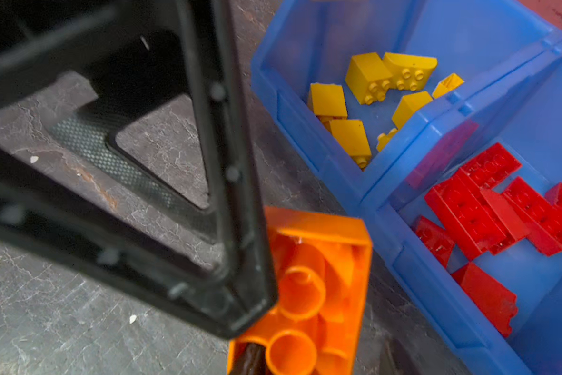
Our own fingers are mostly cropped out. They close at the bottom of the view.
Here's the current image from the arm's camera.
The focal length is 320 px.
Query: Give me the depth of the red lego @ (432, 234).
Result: The depth is 10.5 inches.
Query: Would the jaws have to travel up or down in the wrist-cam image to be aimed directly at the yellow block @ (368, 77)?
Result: Needs to go up.
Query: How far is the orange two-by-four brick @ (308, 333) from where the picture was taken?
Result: About 3.4 inches.
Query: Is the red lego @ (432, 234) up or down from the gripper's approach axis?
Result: Move down.
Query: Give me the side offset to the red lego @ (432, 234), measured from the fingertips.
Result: 3.9 inches right, approximately.
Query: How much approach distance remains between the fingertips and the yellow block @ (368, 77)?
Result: 11.0 inches along the approach axis.
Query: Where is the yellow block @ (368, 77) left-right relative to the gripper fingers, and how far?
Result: Approximately 2.3 inches right.
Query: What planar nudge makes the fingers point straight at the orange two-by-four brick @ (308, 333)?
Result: Adjust 0.1 inches left and 0.5 inches up.
